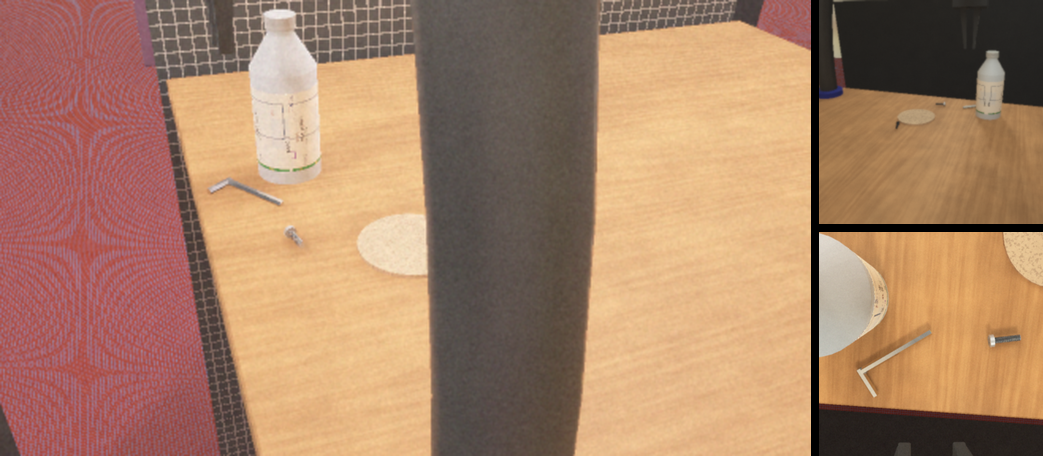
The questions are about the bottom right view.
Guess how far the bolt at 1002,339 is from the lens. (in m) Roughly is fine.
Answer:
0.29 m
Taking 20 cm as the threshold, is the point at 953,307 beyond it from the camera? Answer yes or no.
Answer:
yes
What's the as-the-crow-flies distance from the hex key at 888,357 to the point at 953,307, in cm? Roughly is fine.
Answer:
7 cm
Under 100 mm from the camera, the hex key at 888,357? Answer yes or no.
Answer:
no
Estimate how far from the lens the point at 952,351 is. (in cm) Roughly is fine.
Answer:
29 cm
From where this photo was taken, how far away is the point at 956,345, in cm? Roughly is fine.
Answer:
29 cm
